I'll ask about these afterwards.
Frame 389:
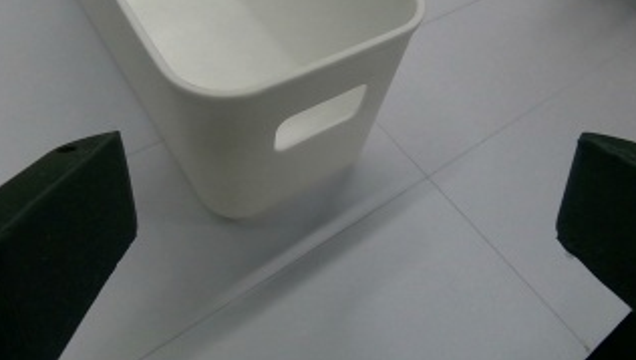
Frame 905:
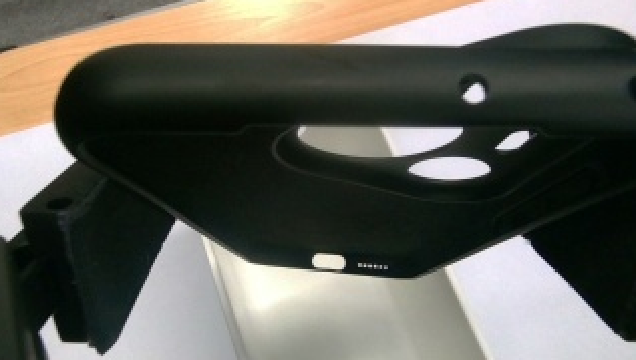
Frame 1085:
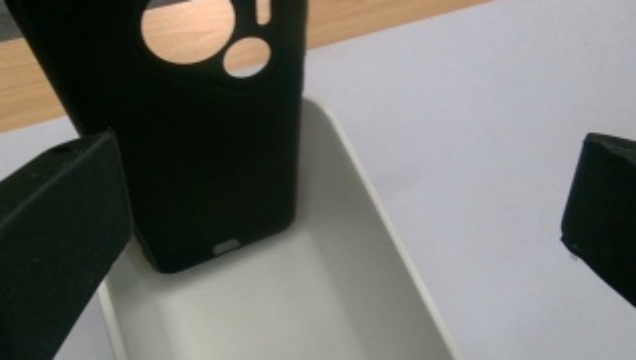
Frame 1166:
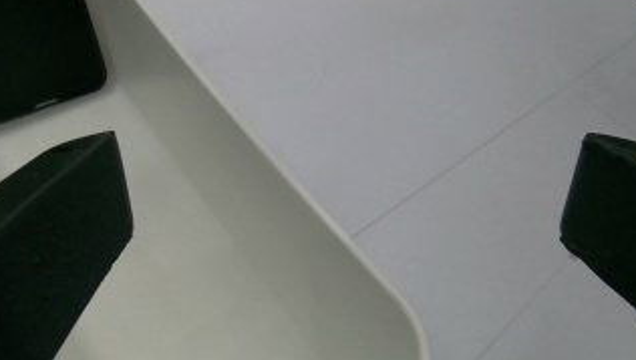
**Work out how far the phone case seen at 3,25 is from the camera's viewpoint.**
Somewhere near 0.229 m.

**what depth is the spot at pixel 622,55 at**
I'd say 0.428 m.

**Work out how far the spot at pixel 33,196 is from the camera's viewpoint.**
It's 0.063 m away.

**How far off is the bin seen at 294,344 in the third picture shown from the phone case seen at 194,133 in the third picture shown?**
Just about 0.119 m.

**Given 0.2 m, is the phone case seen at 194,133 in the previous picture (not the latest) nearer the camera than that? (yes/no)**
yes

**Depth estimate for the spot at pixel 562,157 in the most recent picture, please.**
The camera is 0.328 m from the spot at pixel 562,157 in the most recent picture.

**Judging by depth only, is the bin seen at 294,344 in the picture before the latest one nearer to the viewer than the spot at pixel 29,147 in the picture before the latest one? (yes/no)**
yes

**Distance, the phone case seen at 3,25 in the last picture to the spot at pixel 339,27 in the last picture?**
That's roughly 0.241 m.

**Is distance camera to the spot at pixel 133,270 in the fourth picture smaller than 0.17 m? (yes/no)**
no

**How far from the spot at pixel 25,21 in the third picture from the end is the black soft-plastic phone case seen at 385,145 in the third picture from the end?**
Just about 1.334 m.

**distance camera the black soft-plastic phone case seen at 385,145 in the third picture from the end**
The depth is 0.212 m.

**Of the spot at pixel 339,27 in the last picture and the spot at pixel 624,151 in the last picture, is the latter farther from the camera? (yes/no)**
no

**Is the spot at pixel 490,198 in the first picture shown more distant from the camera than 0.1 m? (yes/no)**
yes

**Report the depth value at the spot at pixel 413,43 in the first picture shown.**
The depth is 0.287 m.

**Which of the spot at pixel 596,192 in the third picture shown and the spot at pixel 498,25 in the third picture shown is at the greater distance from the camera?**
The farther one is the spot at pixel 498,25 in the third picture shown.

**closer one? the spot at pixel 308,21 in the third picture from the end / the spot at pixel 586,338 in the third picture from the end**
I'd say the spot at pixel 586,338 in the third picture from the end.

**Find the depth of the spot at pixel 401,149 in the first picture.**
The camera is 0.240 m from the spot at pixel 401,149 in the first picture.

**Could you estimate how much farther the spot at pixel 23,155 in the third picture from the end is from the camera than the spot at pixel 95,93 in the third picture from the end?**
My estimate is 0.250 m.

